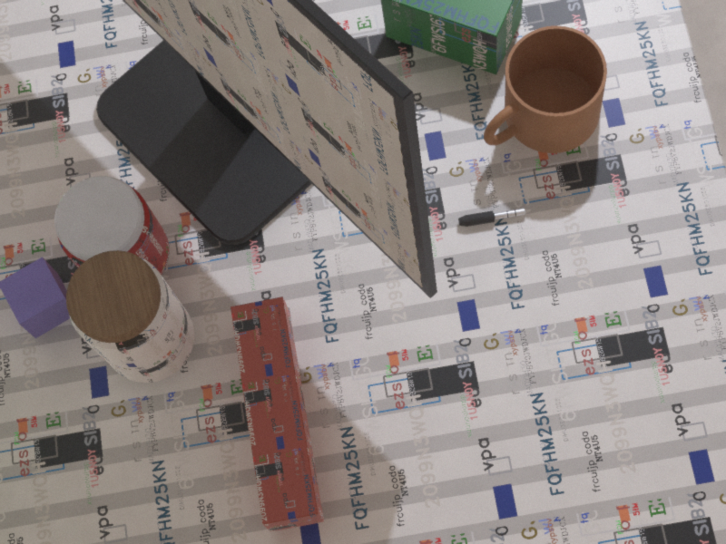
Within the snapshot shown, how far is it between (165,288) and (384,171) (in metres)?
0.297

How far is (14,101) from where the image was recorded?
1373mm

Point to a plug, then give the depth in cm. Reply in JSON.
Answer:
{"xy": [488, 217], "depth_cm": 127.6}

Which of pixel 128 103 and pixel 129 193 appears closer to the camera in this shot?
pixel 129 193

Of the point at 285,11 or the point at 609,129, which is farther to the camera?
the point at 609,129

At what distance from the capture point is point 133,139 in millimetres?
1337

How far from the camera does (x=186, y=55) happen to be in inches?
47.59

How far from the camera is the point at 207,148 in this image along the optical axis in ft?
4.351

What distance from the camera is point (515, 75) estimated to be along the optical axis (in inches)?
51.39

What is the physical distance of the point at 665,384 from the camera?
1.221 metres

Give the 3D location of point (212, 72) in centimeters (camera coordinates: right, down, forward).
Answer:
(-12.9, -17.1, 117.1)

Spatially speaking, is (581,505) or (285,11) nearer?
(285,11)

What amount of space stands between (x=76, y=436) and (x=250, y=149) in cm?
31.9

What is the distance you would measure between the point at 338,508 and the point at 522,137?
38.8 cm

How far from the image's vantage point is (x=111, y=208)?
121.0 centimetres

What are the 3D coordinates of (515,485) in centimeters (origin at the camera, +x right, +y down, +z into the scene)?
(13.5, 18.8, 120.4)

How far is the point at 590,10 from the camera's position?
134.9cm

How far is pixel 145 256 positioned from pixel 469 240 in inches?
11.84
